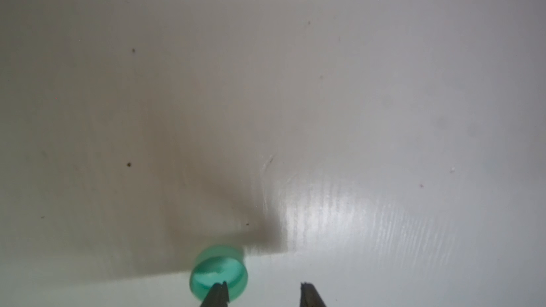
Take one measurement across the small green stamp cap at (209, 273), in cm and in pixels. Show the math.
Actual size ≈ 2.6 cm
Opposite edges: (190, 273), (247, 273)
Size in pixels = 247 − 190 = 57 px
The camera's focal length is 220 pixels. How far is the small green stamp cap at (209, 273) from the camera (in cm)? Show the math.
Depth = focal length × actual size / size in pixels = 220 × 2.6 / 57 = 10.0 cm
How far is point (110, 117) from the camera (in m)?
0.081
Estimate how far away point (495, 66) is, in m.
0.100
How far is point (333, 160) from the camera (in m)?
0.101
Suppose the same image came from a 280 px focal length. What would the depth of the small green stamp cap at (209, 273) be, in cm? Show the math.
Depth = focal length × actual size / size in pixels = 280 × 2.6 / 57 = 12.8 cm
